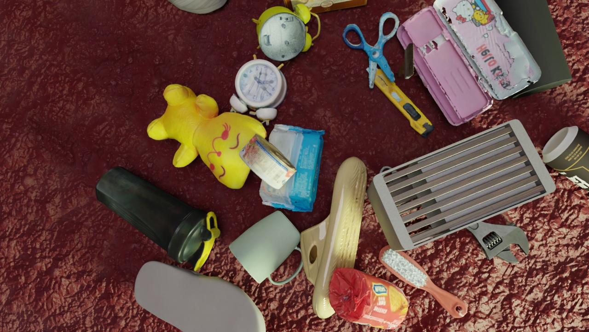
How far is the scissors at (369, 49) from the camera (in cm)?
73.6
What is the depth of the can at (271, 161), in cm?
65.3
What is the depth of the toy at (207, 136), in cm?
72.8
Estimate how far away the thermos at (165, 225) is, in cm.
72.9
